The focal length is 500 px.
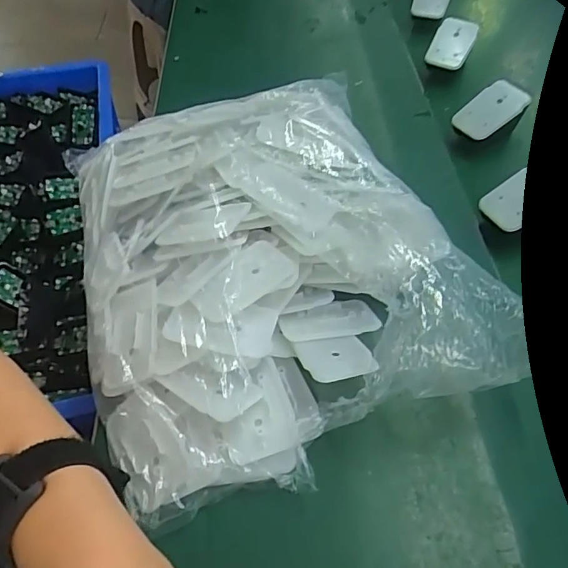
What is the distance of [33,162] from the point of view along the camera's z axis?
0.643 m

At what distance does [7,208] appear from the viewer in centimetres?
60.3

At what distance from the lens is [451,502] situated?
287 millimetres

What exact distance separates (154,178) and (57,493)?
232 mm

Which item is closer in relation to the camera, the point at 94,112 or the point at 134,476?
the point at 134,476

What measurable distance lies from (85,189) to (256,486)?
10.85 inches

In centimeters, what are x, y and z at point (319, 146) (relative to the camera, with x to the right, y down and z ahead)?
(2.7, -10.5, 37.9)

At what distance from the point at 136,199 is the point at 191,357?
14.2 centimetres

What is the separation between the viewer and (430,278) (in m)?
0.280

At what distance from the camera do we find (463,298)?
0.276m

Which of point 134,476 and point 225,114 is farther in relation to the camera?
point 225,114

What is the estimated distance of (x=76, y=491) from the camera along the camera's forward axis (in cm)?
23.1

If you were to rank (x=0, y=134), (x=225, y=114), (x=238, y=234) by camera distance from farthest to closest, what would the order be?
(x=0, y=134) → (x=225, y=114) → (x=238, y=234)

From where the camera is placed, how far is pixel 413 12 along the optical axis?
1.951 feet

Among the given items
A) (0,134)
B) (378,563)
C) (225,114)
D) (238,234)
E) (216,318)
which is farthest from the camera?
(0,134)

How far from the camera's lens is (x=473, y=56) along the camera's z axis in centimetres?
52.2

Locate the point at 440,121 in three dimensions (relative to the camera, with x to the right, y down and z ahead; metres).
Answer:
(0.156, -0.163, 0.496)

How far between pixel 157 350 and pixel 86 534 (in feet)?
0.409

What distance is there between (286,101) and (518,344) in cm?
26.6

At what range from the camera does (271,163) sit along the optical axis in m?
0.369

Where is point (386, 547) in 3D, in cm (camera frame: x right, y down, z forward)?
(5.7, 14.7, 27.7)

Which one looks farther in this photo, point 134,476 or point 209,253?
point 209,253
